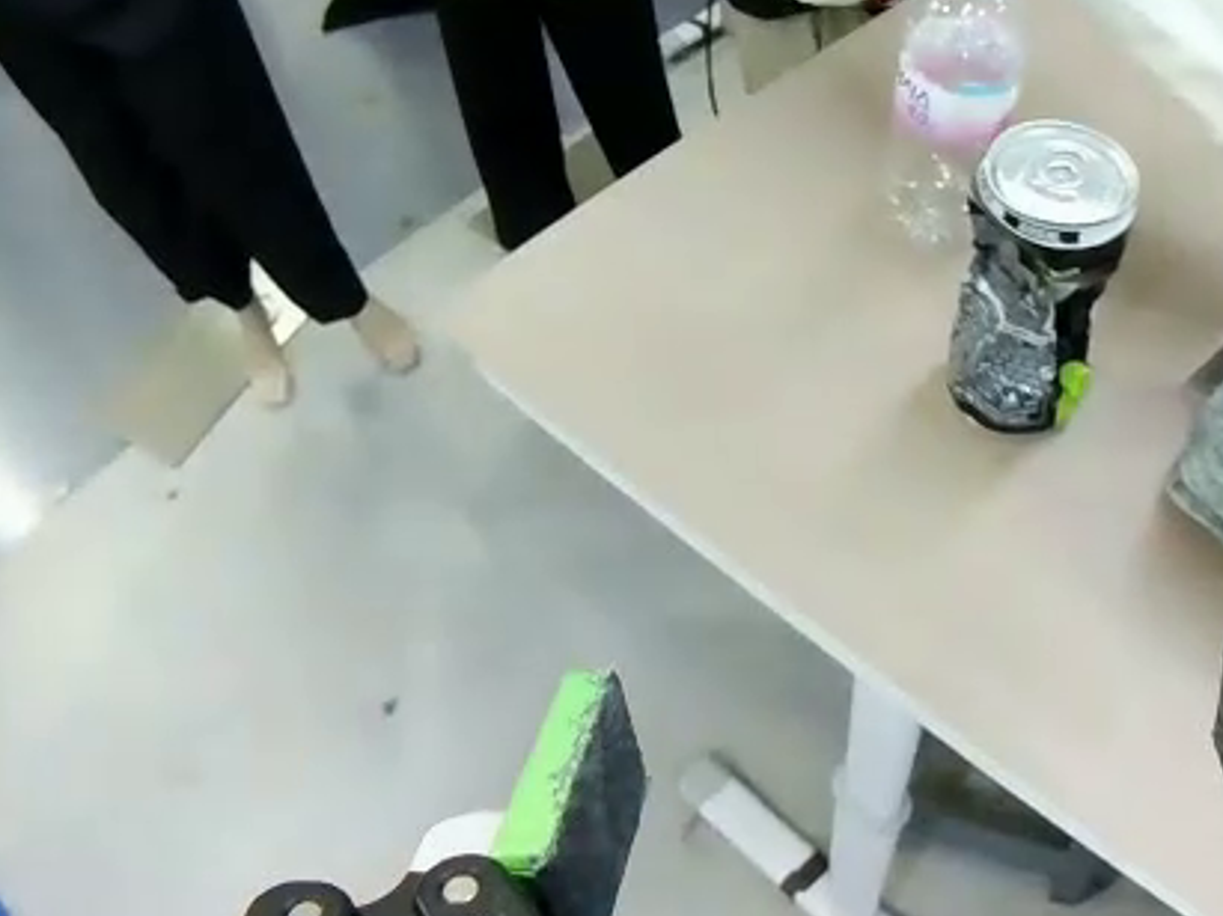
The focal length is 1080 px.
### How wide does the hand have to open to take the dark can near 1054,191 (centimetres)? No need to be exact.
5 centimetres or so.

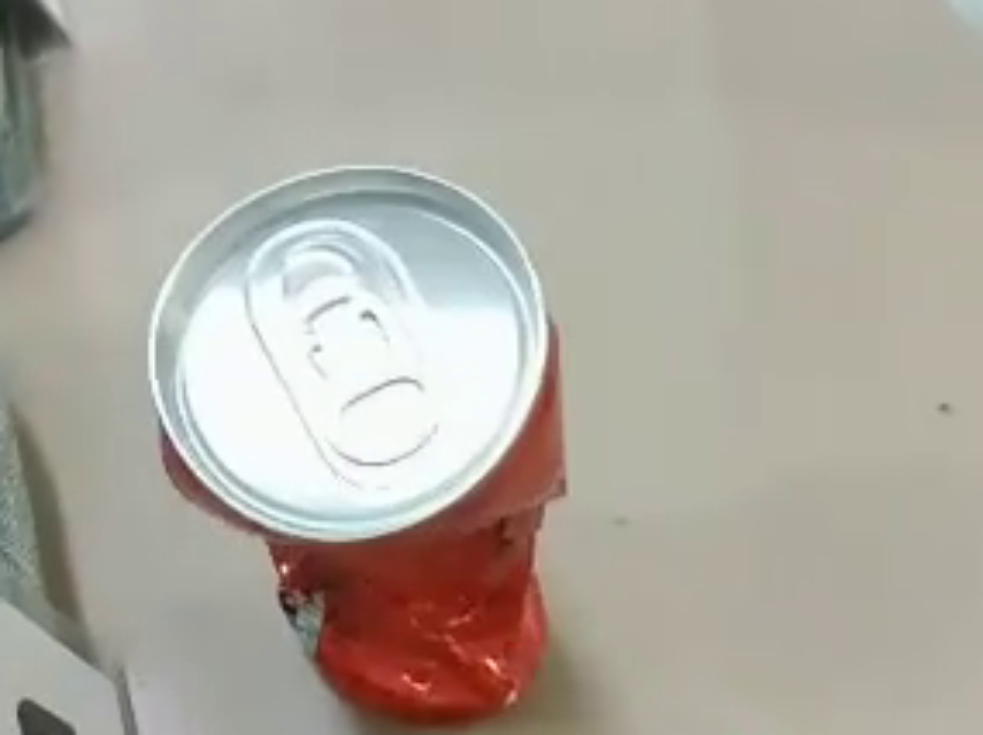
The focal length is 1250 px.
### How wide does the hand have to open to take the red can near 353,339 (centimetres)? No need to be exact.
5 centimetres or so.

